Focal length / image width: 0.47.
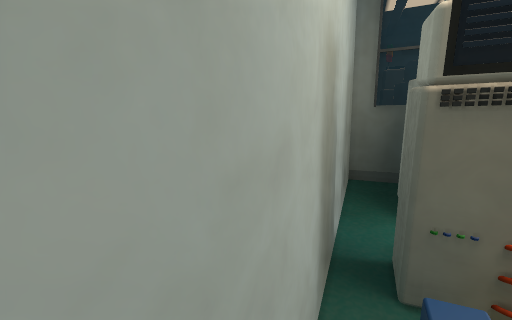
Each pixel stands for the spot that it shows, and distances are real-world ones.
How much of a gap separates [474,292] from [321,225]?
1.06 metres

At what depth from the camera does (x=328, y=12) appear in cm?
143.6

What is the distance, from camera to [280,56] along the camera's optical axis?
708 millimetres

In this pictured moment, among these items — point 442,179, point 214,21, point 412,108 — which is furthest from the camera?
point 412,108

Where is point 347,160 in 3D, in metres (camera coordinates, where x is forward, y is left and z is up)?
(3.986, -1.456, -0.008)

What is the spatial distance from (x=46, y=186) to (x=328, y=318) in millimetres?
2024

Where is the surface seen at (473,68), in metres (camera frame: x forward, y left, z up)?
(1.368, -1.188, 0.500)

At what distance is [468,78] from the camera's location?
4.569ft

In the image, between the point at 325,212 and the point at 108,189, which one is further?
the point at 325,212

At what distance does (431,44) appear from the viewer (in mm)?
1443

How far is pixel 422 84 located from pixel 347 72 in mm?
1377

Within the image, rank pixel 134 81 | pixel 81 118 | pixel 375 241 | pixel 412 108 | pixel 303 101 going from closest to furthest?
pixel 81 118, pixel 134 81, pixel 303 101, pixel 412 108, pixel 375 241

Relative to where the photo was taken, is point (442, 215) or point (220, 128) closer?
point (220, 128)

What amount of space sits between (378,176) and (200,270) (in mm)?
4503

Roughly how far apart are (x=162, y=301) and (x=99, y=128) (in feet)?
0.78

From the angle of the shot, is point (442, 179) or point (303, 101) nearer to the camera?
point (303, 101)

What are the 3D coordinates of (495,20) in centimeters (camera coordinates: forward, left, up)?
(128.5, -122.9, 71.6)

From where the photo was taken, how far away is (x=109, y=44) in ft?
0.80

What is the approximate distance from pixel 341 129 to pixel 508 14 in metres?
1.50

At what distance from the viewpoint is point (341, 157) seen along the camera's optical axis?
286.9 centimetres

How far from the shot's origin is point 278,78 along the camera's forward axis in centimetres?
70.4

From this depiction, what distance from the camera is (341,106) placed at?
2508mm

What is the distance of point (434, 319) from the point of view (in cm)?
132.6
